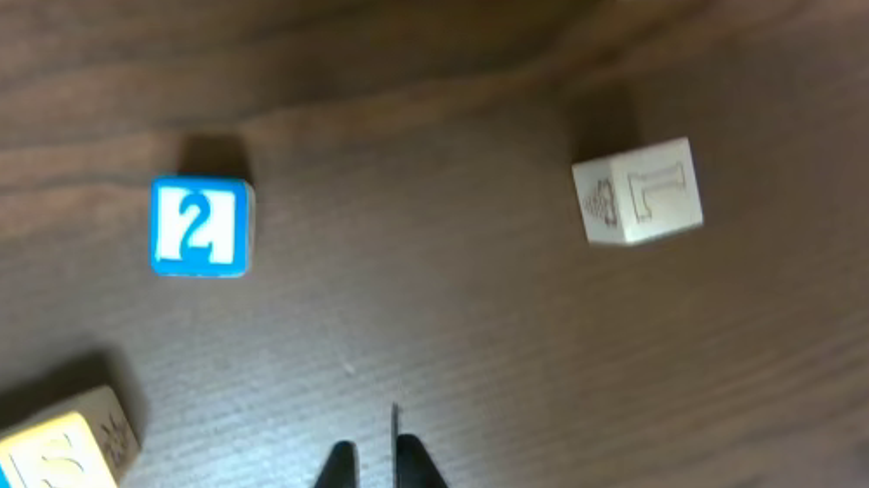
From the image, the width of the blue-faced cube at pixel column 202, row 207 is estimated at 31 mm.
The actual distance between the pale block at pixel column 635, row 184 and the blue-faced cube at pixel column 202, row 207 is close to 144 mm.
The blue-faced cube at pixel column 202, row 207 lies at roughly 176 mm from the camera.
